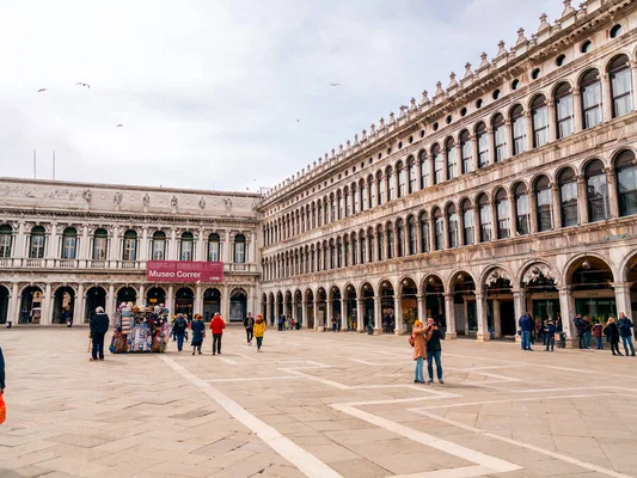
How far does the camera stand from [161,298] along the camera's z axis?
196ft

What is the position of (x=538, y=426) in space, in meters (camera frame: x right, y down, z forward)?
(3.31, 2.81, 7.73)

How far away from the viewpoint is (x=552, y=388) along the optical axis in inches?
448

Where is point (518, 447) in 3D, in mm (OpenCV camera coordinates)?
(2542, 2657, 6545)

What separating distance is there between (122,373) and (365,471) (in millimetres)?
10039

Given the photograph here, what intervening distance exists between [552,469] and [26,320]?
5981 centimetres

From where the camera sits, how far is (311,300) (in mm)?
48590

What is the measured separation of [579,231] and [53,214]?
2065 inches

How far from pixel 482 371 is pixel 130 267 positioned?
5052 centimetres

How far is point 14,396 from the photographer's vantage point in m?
9.92

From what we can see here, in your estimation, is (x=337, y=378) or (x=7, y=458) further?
(x=337, y=378)

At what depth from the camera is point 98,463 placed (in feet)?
19.0

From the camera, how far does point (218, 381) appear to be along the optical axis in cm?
1219

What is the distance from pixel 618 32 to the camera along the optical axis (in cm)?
2170

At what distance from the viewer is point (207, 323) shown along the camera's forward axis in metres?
59.7

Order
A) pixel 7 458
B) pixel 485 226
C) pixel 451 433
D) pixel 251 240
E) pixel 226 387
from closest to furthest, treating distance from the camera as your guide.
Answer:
pixel 7 458
pixel 451 433
pixel 226 387
pixel 485 226
pixel 251 240

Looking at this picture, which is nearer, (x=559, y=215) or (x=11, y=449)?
(x=11, y=449)

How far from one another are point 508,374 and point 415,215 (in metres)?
20.1

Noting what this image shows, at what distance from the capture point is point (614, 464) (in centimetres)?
583

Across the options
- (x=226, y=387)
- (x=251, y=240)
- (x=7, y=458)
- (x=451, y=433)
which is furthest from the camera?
(x=251, y=240)

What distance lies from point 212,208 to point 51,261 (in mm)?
18678

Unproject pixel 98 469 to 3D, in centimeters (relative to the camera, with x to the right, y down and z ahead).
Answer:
(-240, 251, 557)

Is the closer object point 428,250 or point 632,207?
point 632,207
